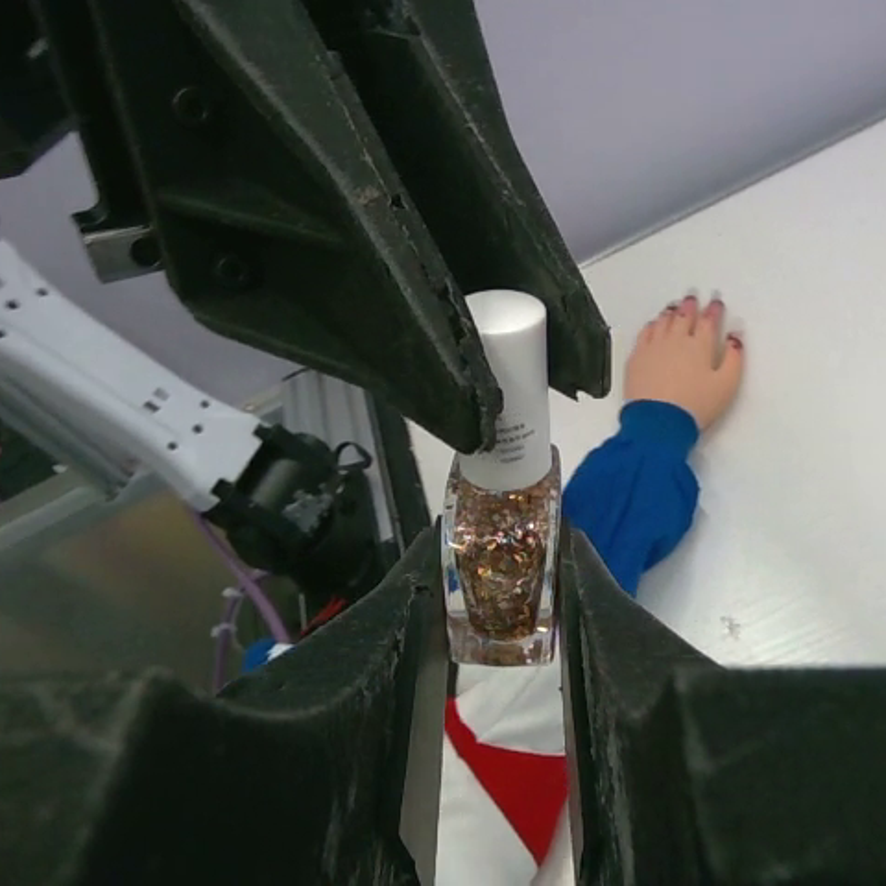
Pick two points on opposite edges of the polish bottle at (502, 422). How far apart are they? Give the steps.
Real size: about 6.5 cm
Opposite edges: (502, 290), (502, 665)
Size in the image = 665 - 290 = 375 px
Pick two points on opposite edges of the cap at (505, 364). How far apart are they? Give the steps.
Real size: about 3.3 cm
Opposite edges: (505, 290), (505, 490)
Size in the image = 490 - 290 = 200 px
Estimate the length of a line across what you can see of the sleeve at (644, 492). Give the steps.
Real size: about 8.1 cm
Opposite edges: (592, 452), (689, 526)
Size in the image = sqrt((689 - 592)^2 + (526 - 452)^2) = 122 px
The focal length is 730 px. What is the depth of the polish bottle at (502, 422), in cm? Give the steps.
Depth = focal length * real size / size in the image = 730 * 6.5 / 375 = 12.7 cm
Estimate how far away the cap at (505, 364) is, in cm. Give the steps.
Depth = focal length * real size / size in the image = 730 * 3.3 / 200 = 12.0 cm
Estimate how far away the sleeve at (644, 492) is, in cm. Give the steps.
Depth = focal length * real size / size in the image = 730 * 8.1 / 122 = 48.5 cm
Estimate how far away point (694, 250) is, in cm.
68.9
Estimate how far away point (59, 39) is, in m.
0.122
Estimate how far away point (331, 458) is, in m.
0.520
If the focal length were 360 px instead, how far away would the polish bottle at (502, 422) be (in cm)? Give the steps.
Depth = focal length * real size / size in the image = 360 * 6.5 / 375 = 6.2 cm
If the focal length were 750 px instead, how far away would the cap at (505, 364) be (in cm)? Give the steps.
Depth = focal length * real size / size in the image = 750 * 3.3 / 200 = 12.4 cm
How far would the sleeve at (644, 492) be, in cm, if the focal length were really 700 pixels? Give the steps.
Depth = focal length * real size / size in the image = 700 * 8.1 / 122 = 46.5 cm
